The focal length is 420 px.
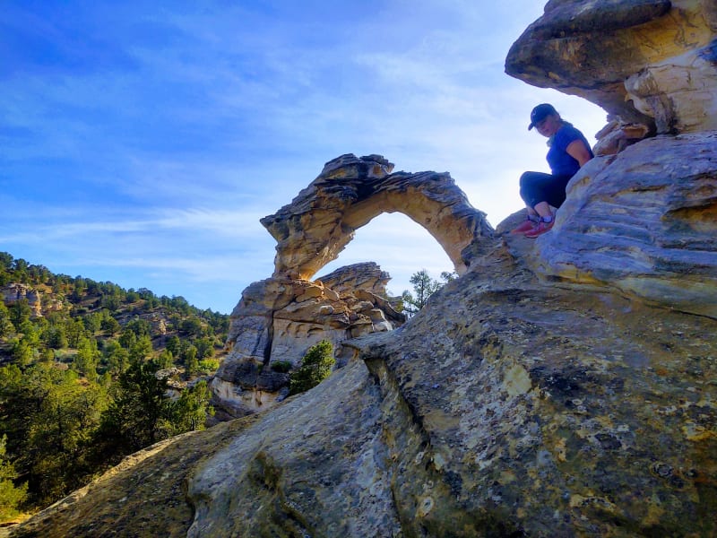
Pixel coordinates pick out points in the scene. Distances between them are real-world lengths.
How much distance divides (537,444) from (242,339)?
30118mm

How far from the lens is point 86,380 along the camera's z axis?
51688 mm

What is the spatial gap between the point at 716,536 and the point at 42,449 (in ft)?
110

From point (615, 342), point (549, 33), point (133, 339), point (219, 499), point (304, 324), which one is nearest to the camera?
point (615, 342)

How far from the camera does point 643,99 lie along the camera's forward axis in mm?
6938

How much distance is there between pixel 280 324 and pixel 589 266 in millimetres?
28387

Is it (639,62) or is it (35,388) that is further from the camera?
(35,388)

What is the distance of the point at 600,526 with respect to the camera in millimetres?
2359

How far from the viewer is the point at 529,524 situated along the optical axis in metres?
2.52

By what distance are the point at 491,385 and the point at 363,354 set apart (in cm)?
216

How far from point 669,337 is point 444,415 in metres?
1.97

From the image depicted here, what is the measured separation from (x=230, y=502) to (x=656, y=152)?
6.43 m

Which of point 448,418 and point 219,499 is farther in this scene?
point 219,499

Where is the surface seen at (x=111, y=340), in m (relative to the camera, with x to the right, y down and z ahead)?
(-45.20, 13.04, 76.62)

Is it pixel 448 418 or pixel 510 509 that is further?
pixel 448 418

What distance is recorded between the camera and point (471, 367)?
13.4 feet

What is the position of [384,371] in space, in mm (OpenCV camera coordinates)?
(310, 1247, 5086)

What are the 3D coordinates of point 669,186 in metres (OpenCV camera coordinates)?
(3.37, -0.89, 4.53)

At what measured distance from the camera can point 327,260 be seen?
32.1m

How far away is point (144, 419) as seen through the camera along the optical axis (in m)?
22.2

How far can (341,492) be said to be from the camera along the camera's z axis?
12.3 ft

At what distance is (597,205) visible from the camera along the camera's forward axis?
16.4 ft

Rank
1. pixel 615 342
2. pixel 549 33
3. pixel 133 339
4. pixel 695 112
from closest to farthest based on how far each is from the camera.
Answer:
pixel 615 342, pixel 695 112, pixel 549 33, pixel 133 339
